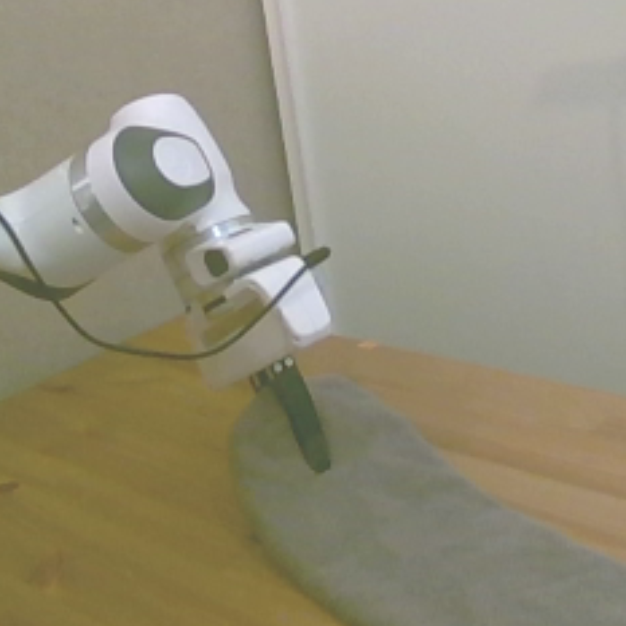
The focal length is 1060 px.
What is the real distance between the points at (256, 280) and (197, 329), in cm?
15.5
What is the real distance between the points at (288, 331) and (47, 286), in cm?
20.1
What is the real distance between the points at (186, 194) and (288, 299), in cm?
11.5
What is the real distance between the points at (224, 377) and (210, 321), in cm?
5.6
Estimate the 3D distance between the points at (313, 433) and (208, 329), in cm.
14.0
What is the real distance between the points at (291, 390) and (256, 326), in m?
0.065
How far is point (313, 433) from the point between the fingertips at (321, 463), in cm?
2.9
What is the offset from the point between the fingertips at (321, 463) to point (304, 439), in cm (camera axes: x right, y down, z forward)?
-1.3, -2.4, -1.3
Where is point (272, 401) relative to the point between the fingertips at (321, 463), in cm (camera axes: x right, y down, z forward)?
-4.2, -5.1, 0.9
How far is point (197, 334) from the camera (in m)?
0.973
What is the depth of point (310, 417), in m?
0.900
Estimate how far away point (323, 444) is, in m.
0.902
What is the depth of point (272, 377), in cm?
90.1
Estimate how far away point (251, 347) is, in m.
0.898
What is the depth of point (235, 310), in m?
0.905
